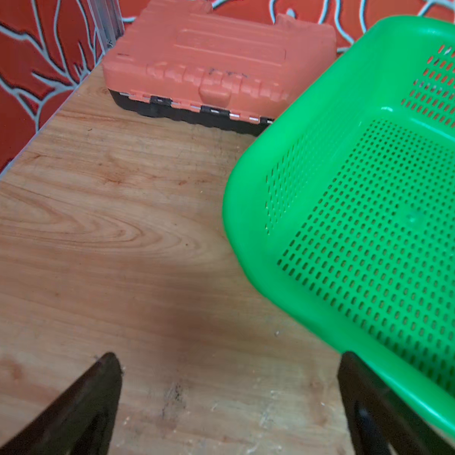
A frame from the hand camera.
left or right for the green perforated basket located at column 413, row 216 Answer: right
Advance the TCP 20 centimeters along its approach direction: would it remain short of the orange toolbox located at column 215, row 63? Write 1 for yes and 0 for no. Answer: 1
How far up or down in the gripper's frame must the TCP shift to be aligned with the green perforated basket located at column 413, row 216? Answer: 24 millimeters down
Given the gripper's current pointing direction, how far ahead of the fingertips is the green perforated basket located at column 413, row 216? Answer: ~166 millimeters
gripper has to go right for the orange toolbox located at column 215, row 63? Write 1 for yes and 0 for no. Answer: 0
